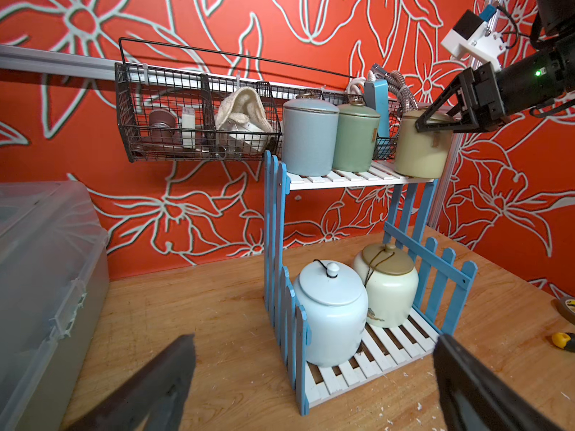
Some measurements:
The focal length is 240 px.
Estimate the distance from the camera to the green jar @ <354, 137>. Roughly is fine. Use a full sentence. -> Looking through the camera, the green jar @ <354, 137> is about 35 cm away.
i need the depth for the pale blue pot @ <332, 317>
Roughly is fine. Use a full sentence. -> The pale blue pot @ <332, 317> sits 32 cm from the camera.
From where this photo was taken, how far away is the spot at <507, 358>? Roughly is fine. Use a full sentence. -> The camera's distance to the spot at <507, 358> comes out to 40 cm.
